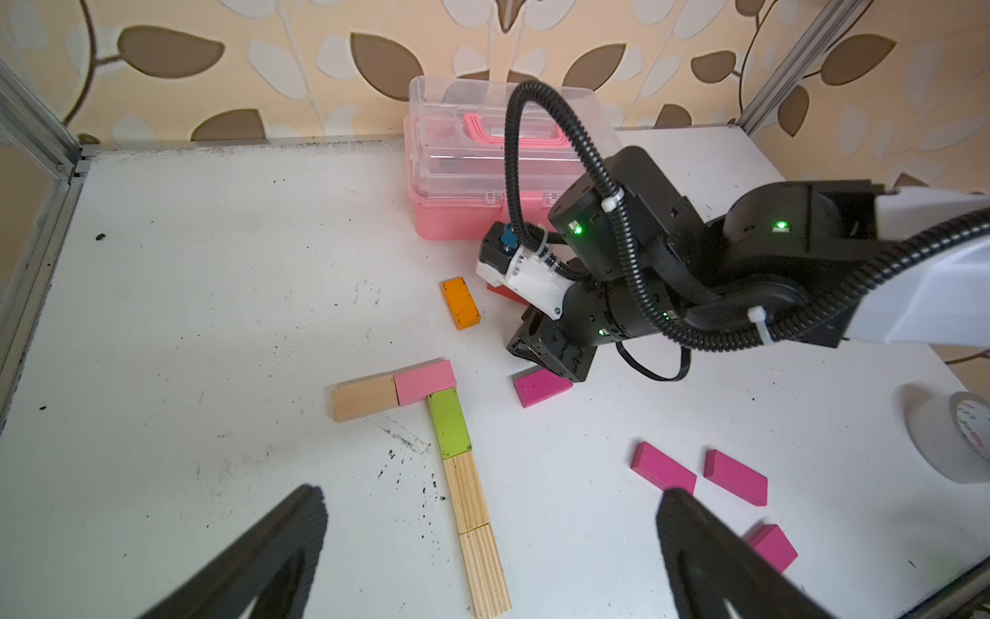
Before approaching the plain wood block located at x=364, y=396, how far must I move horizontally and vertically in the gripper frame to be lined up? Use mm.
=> 125 mm left, 136 mm down
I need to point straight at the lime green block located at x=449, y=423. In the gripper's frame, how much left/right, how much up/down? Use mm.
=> 43 mm left, 158 mm down
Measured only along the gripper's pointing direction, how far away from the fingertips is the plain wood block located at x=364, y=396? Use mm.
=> 201 mm
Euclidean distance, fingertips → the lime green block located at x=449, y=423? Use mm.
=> 251 mm
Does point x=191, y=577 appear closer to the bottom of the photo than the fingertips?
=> yes
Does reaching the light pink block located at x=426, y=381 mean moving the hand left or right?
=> left
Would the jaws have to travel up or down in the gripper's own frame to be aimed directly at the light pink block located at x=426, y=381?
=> down
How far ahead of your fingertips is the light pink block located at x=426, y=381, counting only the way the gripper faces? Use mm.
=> 220 mm
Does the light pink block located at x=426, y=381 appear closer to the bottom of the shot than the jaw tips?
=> no
